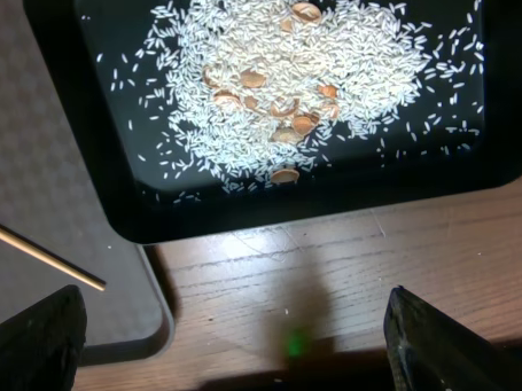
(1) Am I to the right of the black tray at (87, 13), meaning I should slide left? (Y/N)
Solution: Y.
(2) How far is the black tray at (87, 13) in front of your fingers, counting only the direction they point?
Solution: Approximately 20.1 centimetres.
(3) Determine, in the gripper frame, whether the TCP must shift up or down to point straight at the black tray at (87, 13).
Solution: Up.
